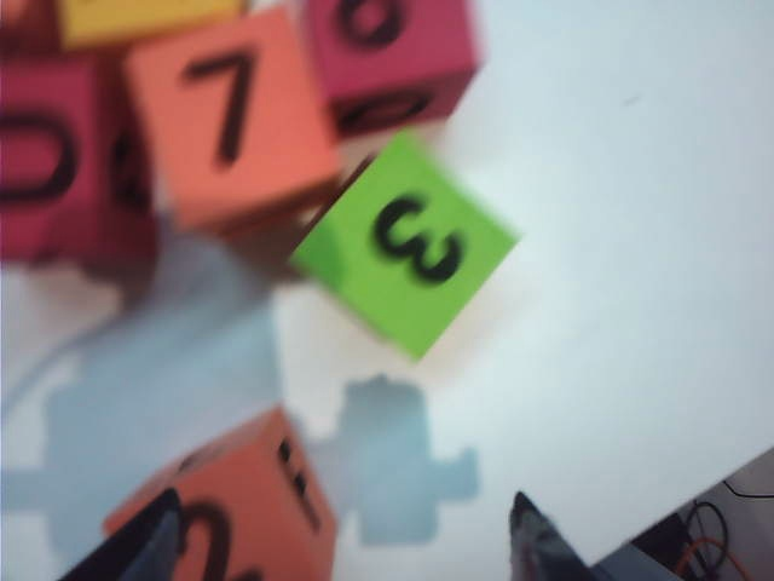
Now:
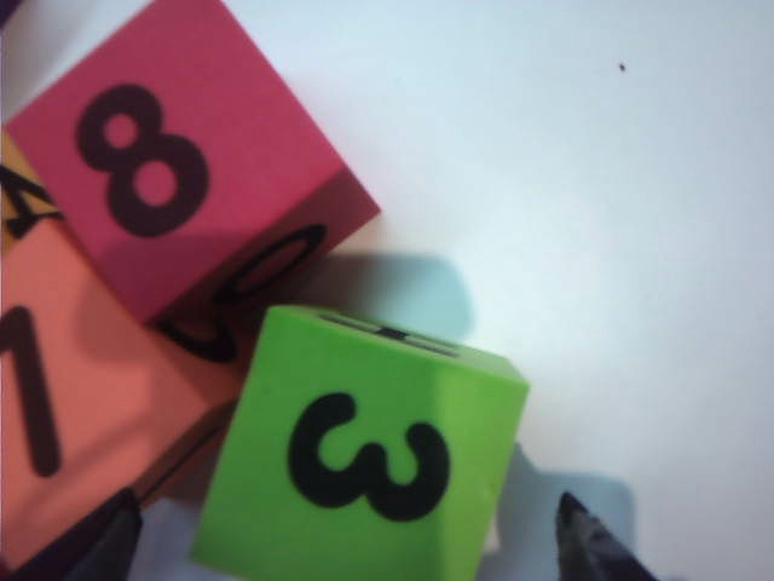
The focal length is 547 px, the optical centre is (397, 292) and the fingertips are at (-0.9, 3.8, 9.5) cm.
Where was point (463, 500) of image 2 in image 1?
[456, 288]
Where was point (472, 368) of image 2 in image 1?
[490, 219]
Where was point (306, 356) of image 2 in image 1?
[408, 167]
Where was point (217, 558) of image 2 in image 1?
[307, 264]
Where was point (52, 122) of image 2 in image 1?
out of view
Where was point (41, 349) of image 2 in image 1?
[256, 80]
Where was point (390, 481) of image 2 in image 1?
[421, 263]
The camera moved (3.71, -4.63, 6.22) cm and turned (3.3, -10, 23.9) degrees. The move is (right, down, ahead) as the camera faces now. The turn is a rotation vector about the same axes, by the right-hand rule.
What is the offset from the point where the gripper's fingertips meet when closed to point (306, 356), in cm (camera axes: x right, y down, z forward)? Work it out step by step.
Match in image 1: (408, 167)
Lens distortion: small
Without the rotation = (408, 167) rotated by (-3.3, 10, -23.9) degrees = (456, 184)
Parallax in y = 184 − 356 = -172 px
Pixels from centre = 184 − 292 = -108 px
Depth = (focal length × move down − pixels from centre × move ahead) ÷ parallax = (547 × (-4.63) − (-108) × 6.22) ÷ (-172) = (-2532.61 − (-671.76)) ÷ (-172) = -1860.85 ÷ (-172) = 10.8 cm
Right of the camera = (x − centre x) × depth ÷ focal length = (306 − 397) × 10.8 ÷ 547 = -1.8 cm
Down from the camera = (y − centre y) × depth ÷ focal length = (356 − 292) × 10.8 ÷ 547 = 1.3 cm
Offset = (right, down, depth) − fingertips = (-1.8, 1.3, 10.8) − (-0.9, 3.8, 9.5) = (-0.9, -2.5, 1.3) cm
Would the fingertips close on that exact spot? no
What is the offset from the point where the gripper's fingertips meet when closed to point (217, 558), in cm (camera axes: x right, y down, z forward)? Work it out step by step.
Match in image 1: (307, 264)
Lens distortion: small
Without the rotation = (307, 264) rotated by (-3.3, 10, -23.9) degrees = (403, 314)
Parallax in y = 314 − 558 = -244 px
Pixels from centre = 314 − 292 = 22 px
Depth = (focal length × move down − pixels from centre × move ahead) ÷ parallax = (547 × (-4.63) − 22 × 6.22) ÷ (-244) = (-2532.61 − 136.84) ÷ (-244) = -2669.45 ÷ (-244) = 10.9 cm
Right of the camera = (x − centre x) × depth ÷ focal length = (217 − 397) × 10.9 ÷ 547 = -3.6 cm
Down from the camera = (y − centre y) × depth ÷ focal length = (558 − 292) × 10.9 ÷ 547 = 5.3 cm
Offset = (right, down, depth) − fingertips = (-3.6, 5.3, 10.9) − (-0.9, 3.8, 9.5) = (-2.7, 1.5, 1.4) cm
Would the fingertips close on that exact spot? no
